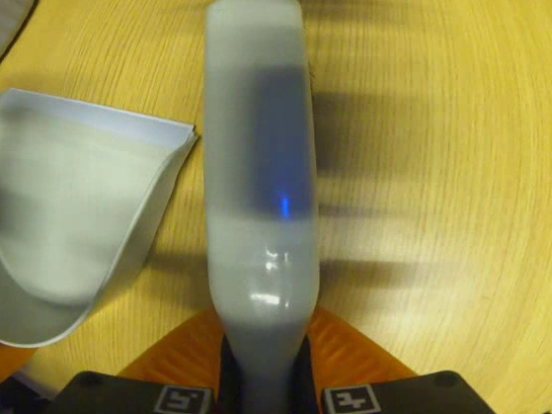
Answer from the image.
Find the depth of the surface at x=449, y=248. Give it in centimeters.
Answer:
Around 14.4cm.
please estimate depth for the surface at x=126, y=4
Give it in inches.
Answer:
6.5in or so.
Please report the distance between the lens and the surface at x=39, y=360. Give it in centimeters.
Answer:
Close to 18.9cm.
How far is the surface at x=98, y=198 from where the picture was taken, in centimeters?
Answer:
Around 16.8cm.
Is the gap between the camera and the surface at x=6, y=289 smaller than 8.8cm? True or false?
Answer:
False.
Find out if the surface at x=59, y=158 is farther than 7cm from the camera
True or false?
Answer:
True.
